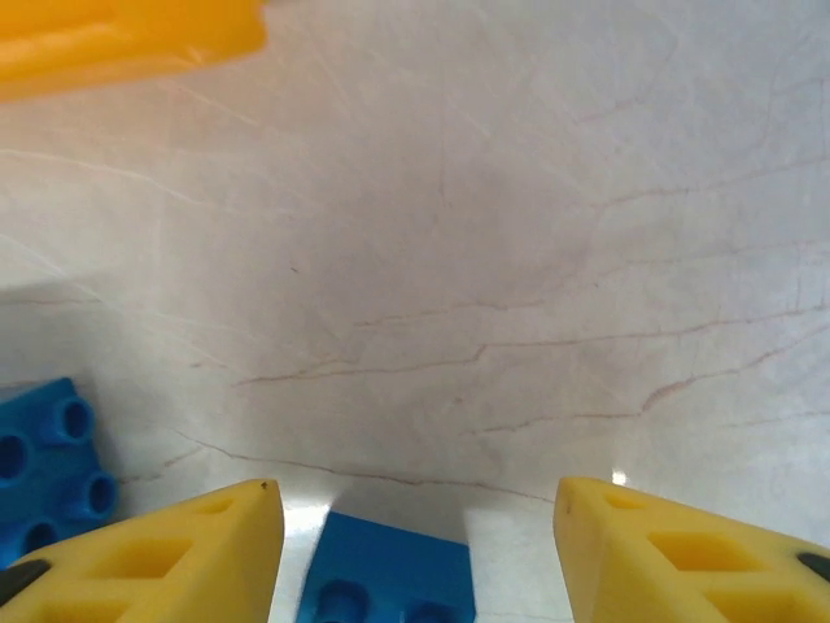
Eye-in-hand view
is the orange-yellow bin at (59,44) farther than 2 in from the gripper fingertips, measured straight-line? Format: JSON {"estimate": true}
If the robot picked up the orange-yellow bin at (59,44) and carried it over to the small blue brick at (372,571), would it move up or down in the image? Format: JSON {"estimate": "down"}
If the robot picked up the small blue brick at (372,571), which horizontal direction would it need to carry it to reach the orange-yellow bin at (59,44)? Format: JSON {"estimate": "left"}
